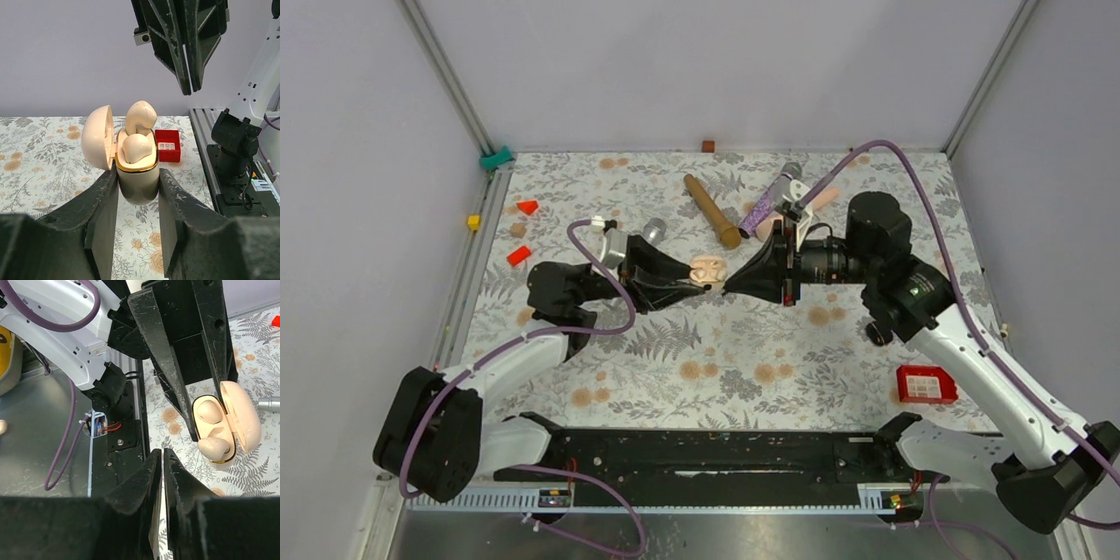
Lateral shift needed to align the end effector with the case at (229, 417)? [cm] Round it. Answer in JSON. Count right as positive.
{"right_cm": 4}
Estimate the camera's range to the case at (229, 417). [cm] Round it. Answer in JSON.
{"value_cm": 17}
